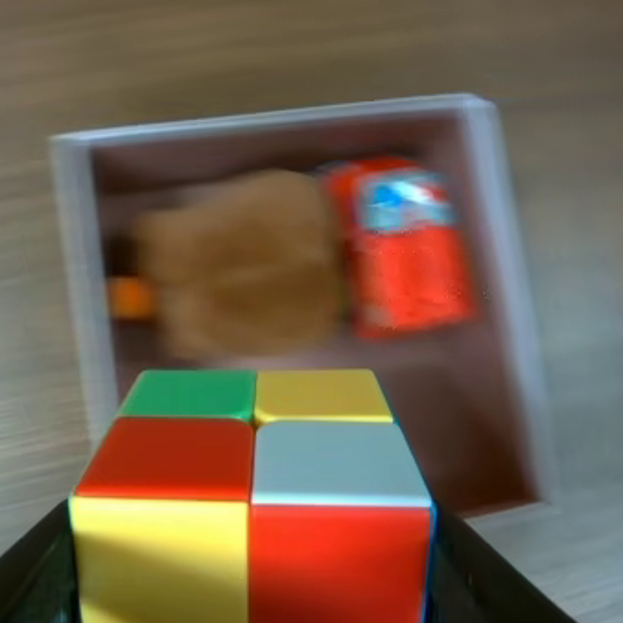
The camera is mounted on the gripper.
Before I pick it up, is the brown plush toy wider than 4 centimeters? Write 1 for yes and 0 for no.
1
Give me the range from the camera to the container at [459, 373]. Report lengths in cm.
34.7 centimeters
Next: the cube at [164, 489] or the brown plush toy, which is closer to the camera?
the cube
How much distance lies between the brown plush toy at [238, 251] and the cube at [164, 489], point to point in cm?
19.7 centimeters
